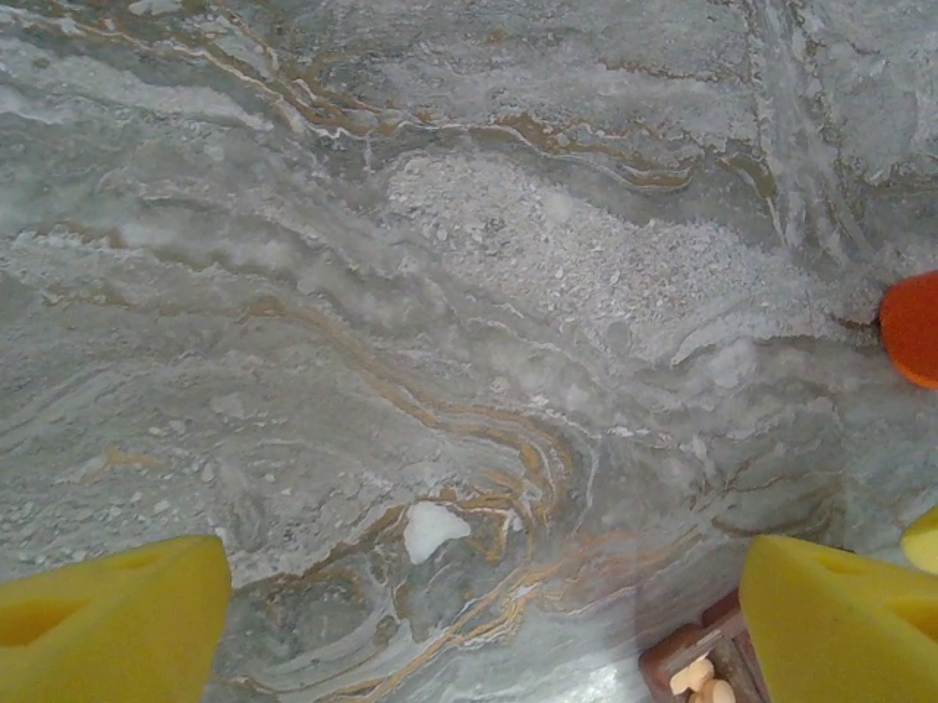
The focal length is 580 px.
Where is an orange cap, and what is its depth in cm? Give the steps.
Location: (910, 303)
Edges: (908, 277), (908, 380)
Size in pixels = 380 - 277 = 103 px
True size ≈ 4.4 cm
Depth = focal length · true size / size in pixels = 580 · 4.4 / 103 = 24.8 cm
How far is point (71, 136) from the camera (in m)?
0.184
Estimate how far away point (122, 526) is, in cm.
16.8
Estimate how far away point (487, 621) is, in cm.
18.7
